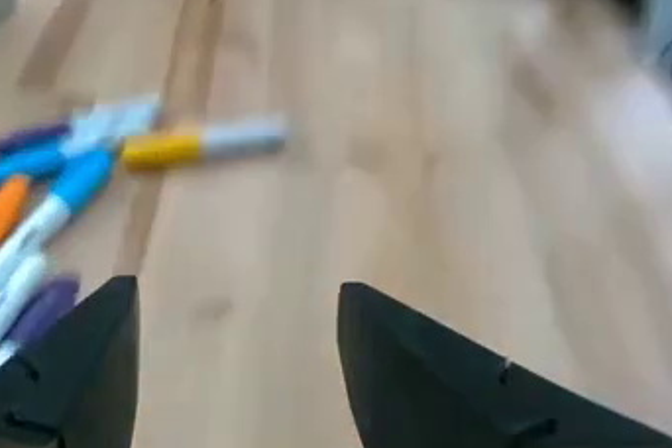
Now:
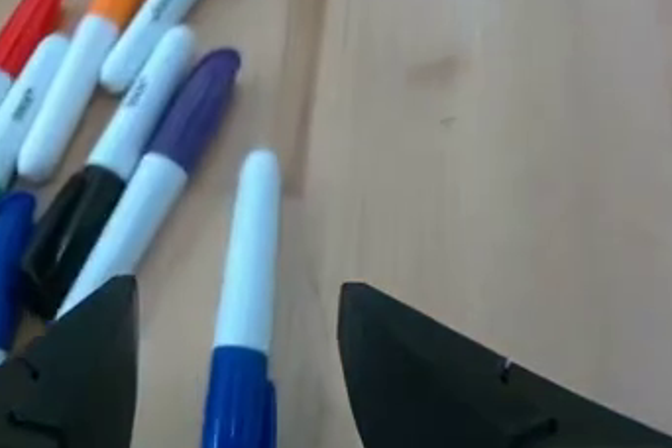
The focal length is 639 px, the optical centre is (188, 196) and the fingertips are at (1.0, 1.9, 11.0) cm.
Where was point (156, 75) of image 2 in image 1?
[17, 287]
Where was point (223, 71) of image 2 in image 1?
[67, 290]
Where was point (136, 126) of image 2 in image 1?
out of view
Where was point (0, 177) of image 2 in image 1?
out of view
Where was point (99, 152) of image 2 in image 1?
out of view
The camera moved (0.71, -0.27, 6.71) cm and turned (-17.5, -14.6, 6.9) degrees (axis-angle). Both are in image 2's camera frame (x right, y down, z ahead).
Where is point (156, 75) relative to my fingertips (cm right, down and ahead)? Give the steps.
Same point in image 1: (17, 287)
Lens distortion: small
With the camera's turn undone = (17, 287) rotated by (17.5, 14.6, -6.9) degrees = (185, 100)
Shift in x = 185 - 156 = 29 px
Pixels from centre = 185 - 188 = -3 px
Depth = (focal length * move right - pixels from centre * move ahead) / shift = (639 * 0.71 - (-3) * 6.71) / 29 = (453.69 - (-20.13)) / 29 = 473.82 / 29 = 16.3 cm
Right of the camera = (x - centre x) * depth / focal length = (156 - 188) * 16.3 / 639 = -0.8 cm
Down from the camera = (y - centre y) * depth / focal length = (75 - 196) * 16.3 / 639 = -3.1 cm
Offset = (right, down, depth) - fingertips = (-0.8, -3.1, 16.3) - (1.0, 1.9, 11.0) = (-1.8, -5.0, 5.3) cm
If I closed now, would that point be between the fingertips? no
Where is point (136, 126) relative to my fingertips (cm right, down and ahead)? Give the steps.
Same point in image 1: out of view, so can't triangulate
Estimated depth ≈ 16.4 cm
Right of the camera = (x - centre x) * depth / focal length = (136 - 188) * 16.4 / 639 = -1.3 cm
Down from the camera = (y - centre y) * depth / focal length = (126 - 196) * 16.4 / 639 = -1.8 cm
Offset = (right, down, depth) - fingertips = (-1.3, -1.8, 16.4) - (1.0, 1.9, 11.0) = (-2.3, -3.7, 5.4) cm
If I closed now, would that point be between the fingertips? no
